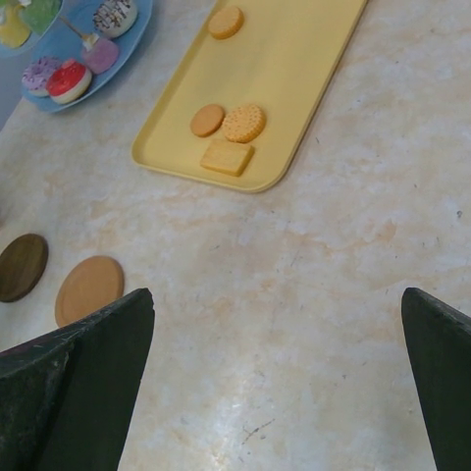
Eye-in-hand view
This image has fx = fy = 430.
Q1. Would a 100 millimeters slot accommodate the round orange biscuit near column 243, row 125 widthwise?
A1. Yes

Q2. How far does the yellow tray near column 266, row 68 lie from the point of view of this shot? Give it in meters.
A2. Depth: 0.490 meters.

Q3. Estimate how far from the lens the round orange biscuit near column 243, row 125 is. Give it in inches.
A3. Depth: 17.7 inches.

